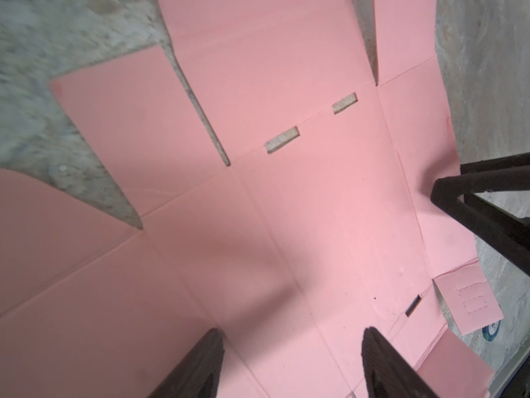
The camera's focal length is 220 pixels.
Please report the distance between the fingertips and the pink sheet at 270,58.
A: 116 mm
B: 56 mm
-> A
